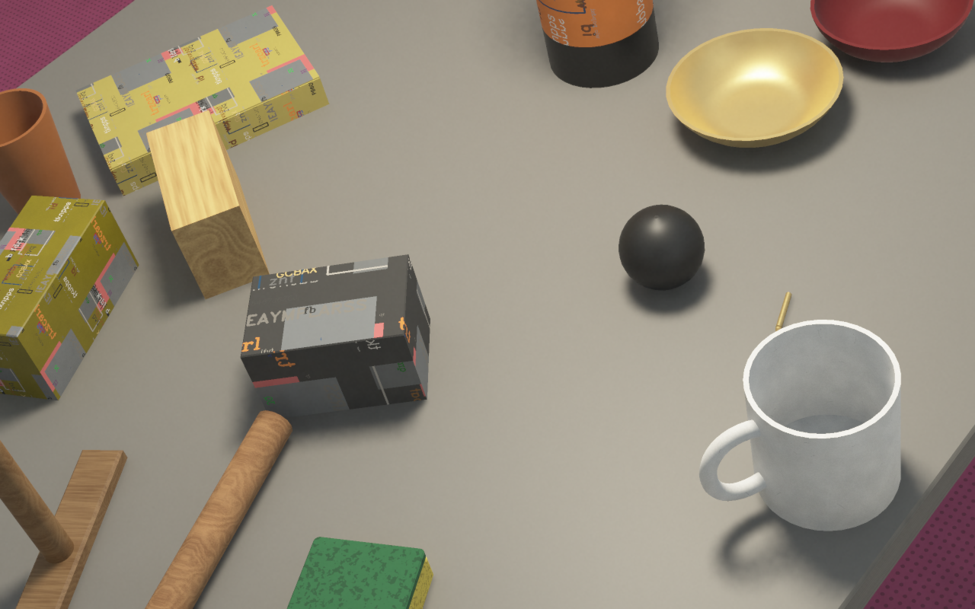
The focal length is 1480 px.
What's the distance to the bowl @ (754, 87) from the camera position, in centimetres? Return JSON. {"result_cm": 110.7}
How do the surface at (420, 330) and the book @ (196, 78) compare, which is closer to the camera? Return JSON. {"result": "surface at (420, 330)"}
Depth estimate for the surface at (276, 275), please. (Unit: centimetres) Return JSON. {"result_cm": 98.1}
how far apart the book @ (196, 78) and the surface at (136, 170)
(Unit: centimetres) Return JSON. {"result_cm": 10.2}
